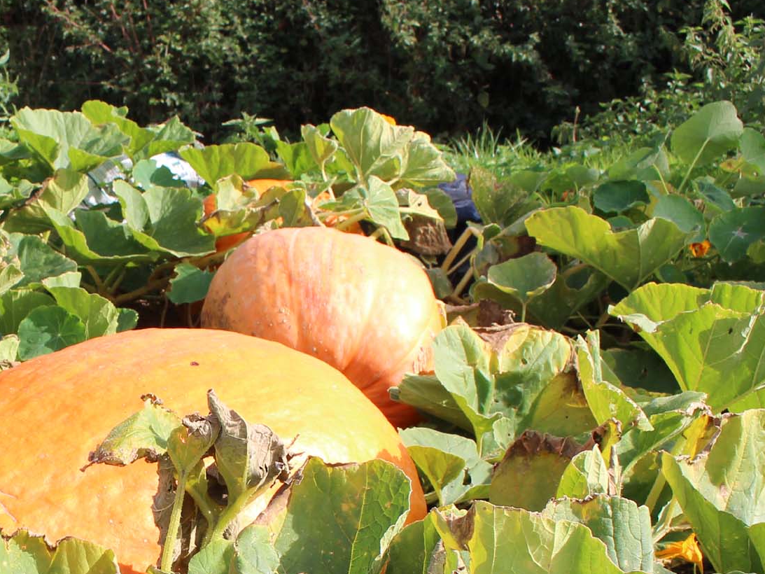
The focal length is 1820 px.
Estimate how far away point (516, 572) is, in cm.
142.4
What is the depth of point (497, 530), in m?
1.415
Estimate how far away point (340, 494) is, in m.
1.638
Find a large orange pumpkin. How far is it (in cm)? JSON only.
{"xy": [43, 487], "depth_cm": 184.9}
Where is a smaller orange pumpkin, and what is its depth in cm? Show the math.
Position in the image: (334, 305)
Opposite edges: (223, 263), (432, 344)
Size in pixels = √((432 - 223)² + (344 - 263)²) = 224 px
True size ≈ 31.4 cm
Depth = focal length · true size / size in pixels = 1820 · 31.4 / 224 = 255.1 cm
